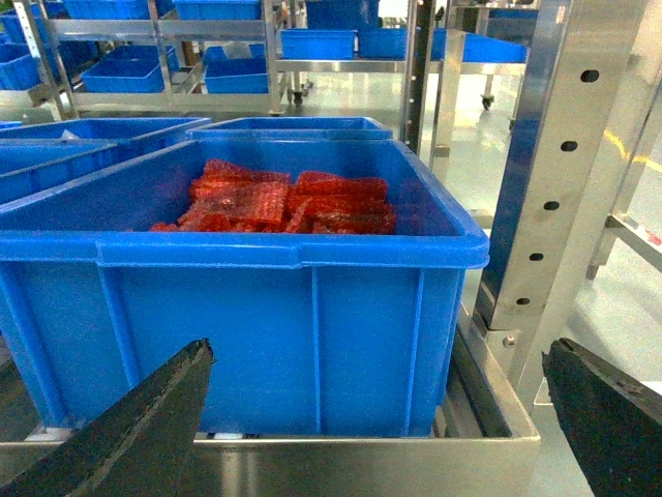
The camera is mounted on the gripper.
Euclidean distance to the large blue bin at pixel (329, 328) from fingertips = 17.4 cm
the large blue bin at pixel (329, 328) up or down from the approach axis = down
